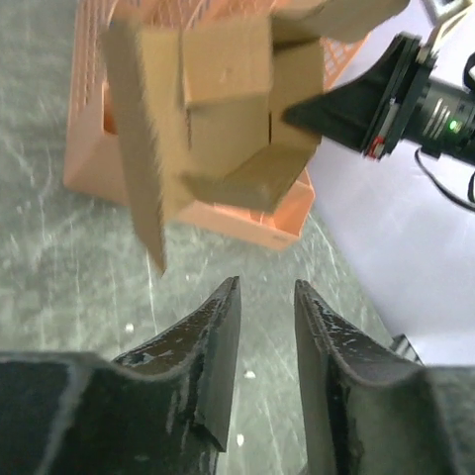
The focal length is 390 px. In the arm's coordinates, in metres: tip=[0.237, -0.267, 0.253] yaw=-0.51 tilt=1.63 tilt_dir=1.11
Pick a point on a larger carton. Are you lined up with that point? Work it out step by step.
Larger carton: at (203, 94)
Going straight down, the gripper lands at: (42, 435)
Error right in the image ≈ -0.051 m, ignoring height (the point only appears right of the landing spot because of the viewpoint)
Error up in the image ≈ 0.086 m
Image right, in the arm's axes = (cos(yaw), sin(yaw)) = (cos(-0.51), sin(-0.51)) = (0.873, -0.488)
Image up, in the arm's axes = (-sin(yaw), cos(yaw)) = (0.488, 0.873)
Move = error right × image right + error up × image up = -0.051 × (0.873, -0.488) + 0.086 × (0.488, 0.873) = (-0.003, 0.100) m
Goal = tip + move = (0.237, -0.267) + (-0.003, 0.100) = (0.234, -0.167) m
Distance to move = √((-0.003)² + 0.100²) = 0.100 m
Lined up (within 0.02 m)? 0.100 ≥ 0.02, so no
